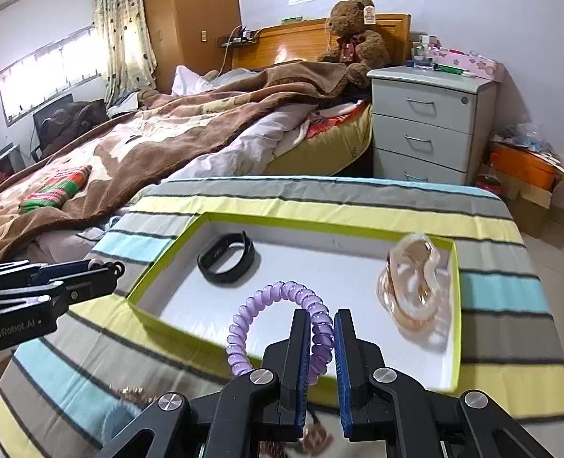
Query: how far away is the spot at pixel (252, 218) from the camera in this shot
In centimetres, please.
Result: 32.1 cm
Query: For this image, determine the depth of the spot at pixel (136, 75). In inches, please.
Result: 87.7 in
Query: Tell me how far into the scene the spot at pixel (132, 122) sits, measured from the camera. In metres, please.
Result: 1.556 m
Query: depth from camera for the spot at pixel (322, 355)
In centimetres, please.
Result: 10.8 cm
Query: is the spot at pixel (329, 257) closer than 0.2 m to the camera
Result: No
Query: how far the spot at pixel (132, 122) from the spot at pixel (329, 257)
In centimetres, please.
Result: 173.3 cm
